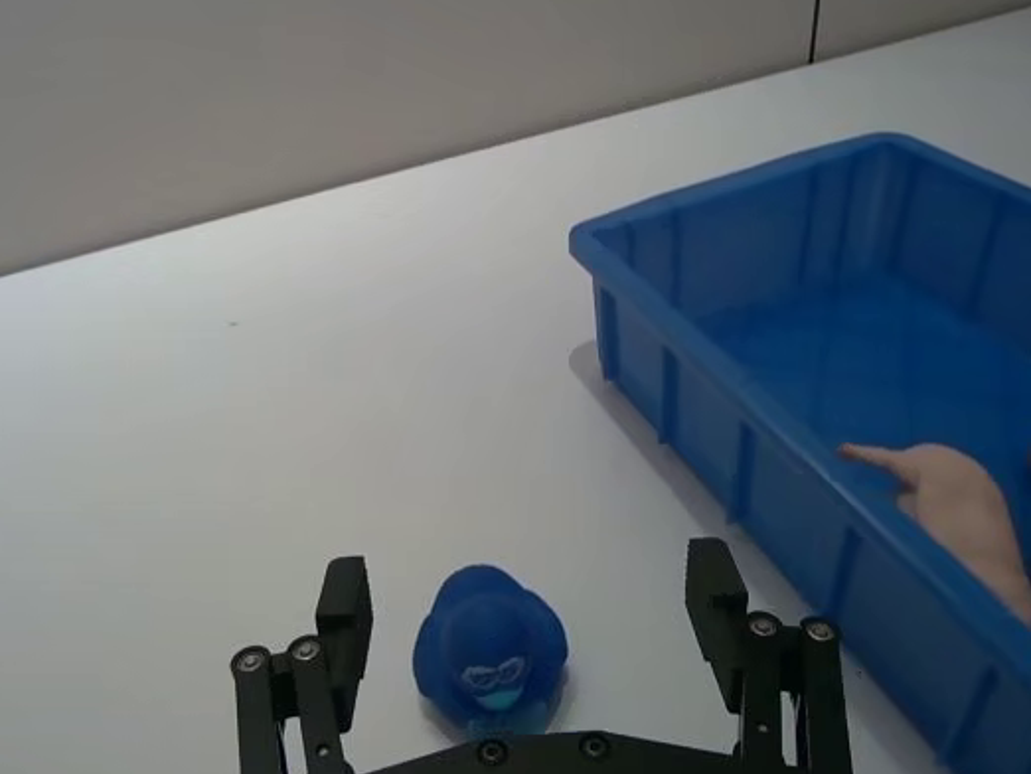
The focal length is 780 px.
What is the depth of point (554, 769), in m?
0.138
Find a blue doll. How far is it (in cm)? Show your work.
Location: (488, 660)
Edges: (423, 622), (558, 689)
Span in the image = √((558 - 423)² + (689 - 622)²) = 151 px
True span ≈ 4.4 cm
Depth = focal length × true span / span in the image = 780 × 4.4 / 151 = 22.7 cm
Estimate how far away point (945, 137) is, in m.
0.518
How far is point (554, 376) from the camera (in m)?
0.366
